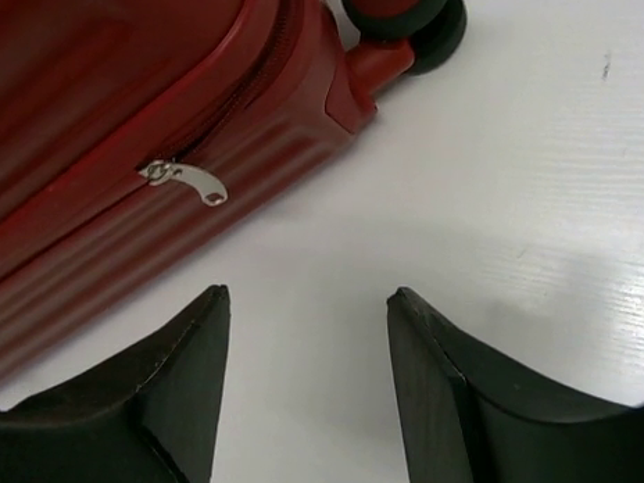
- estimated 3D distance, the spot at pixel x=293, y=88 to the spot at pixel x=57, y=250 (inches): 4.8
- measured depth of the spot at pixel x=301, y=292 (inches): 12.2
- range to the spot at pixel x=246, y=374 (inches): 12.5
- the spot at pixel x=293, y=88 distance from lens (inches): 8.2
- the spot at pixel x=57, y=250 distance from lens (inches): 9.2
- the spot at pixel x=411, y=114 range from camera (inches): 11.6
- sensor-to-spot at pixel x=572, y=178 distance (inches): 10.2
